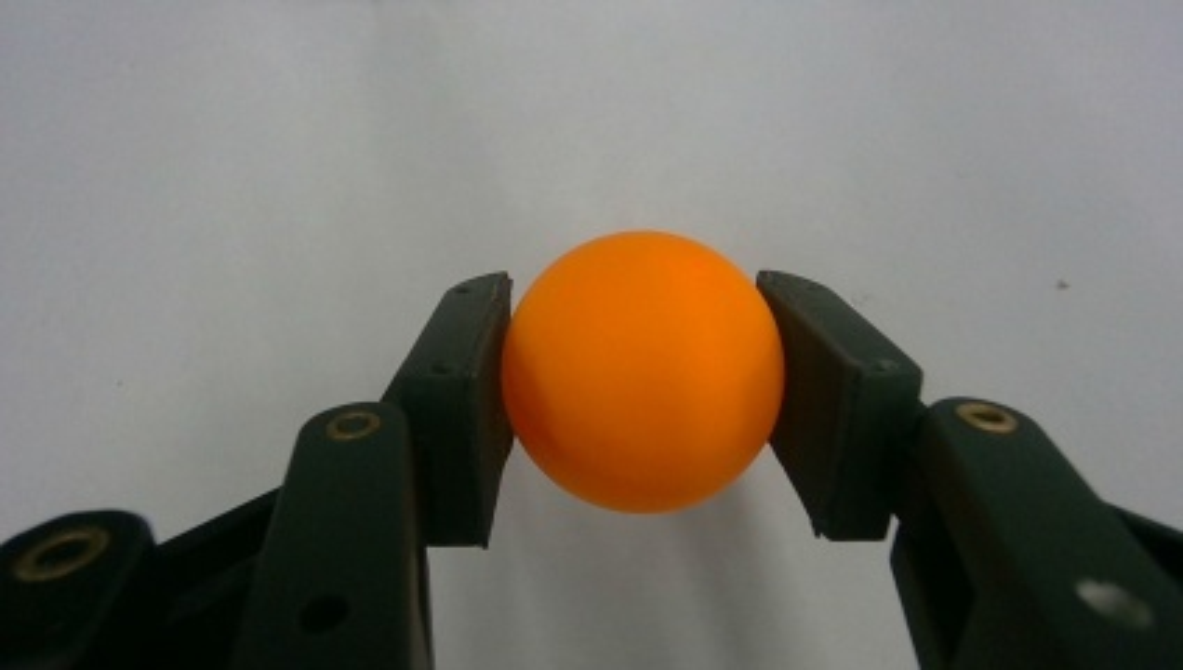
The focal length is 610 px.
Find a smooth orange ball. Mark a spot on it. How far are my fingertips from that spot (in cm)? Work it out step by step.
Where the fingertips would meet: at (638, 370), depth ≈ 11.2 cm
Smooth orange ball: at (643, 358), depth ≈ 8.3 cm
Forward = object depth - fingertip depth = 8.3 - 11.2 = -2.9 cm
Right of the fingertips ≈ -0.2 cm
Down from the fingertips ≈ -0.3 cm
Total distance = √(forward² + right² + down²) = √((-2.9)² + (-0.2)² + (-0.3)²) = 2.9 cm
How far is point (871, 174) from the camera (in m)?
0.15
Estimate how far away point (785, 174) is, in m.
0.15
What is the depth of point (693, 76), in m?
0.16
